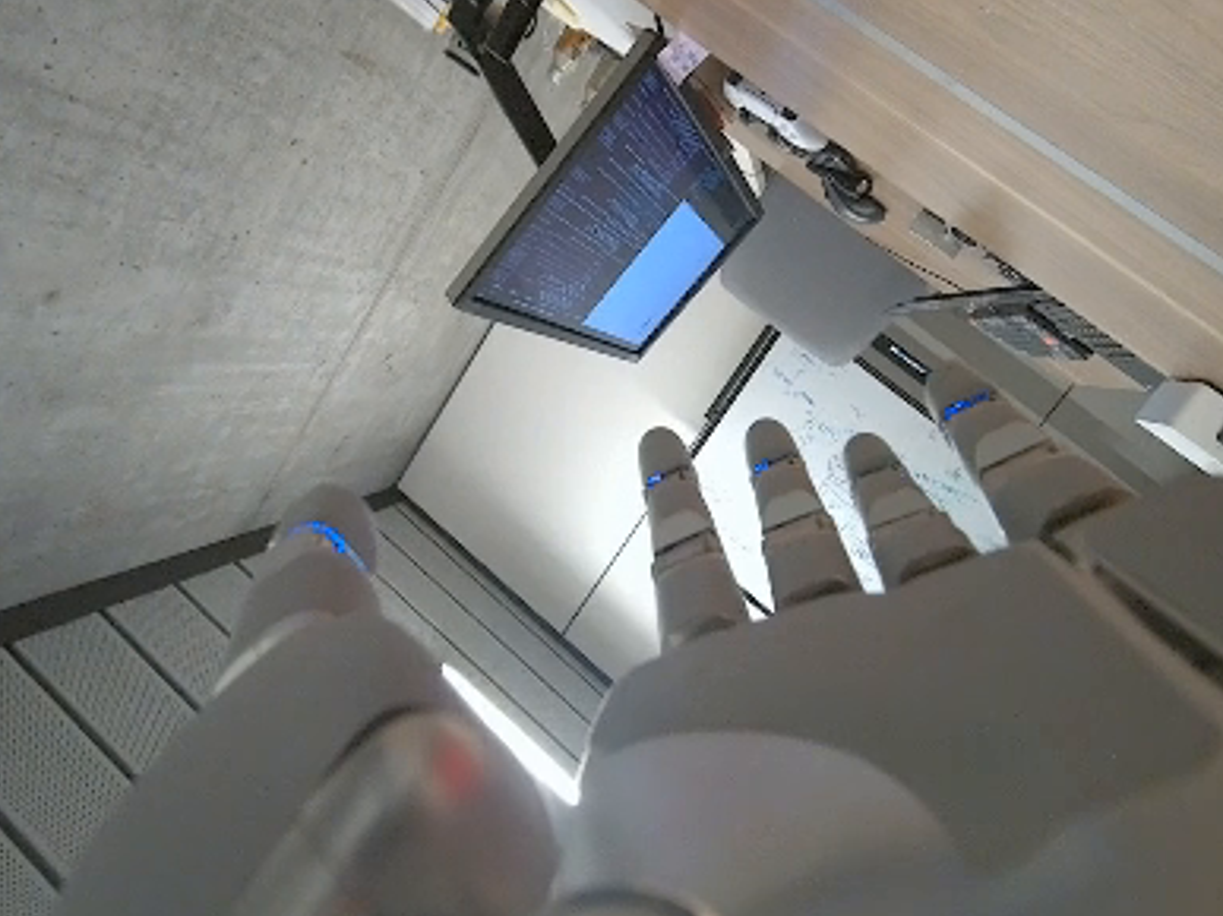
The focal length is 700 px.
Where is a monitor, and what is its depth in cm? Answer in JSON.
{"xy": [630, 213], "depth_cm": 99.4}
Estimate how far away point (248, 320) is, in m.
1.596
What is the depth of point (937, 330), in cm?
211.7
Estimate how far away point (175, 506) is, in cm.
175.7
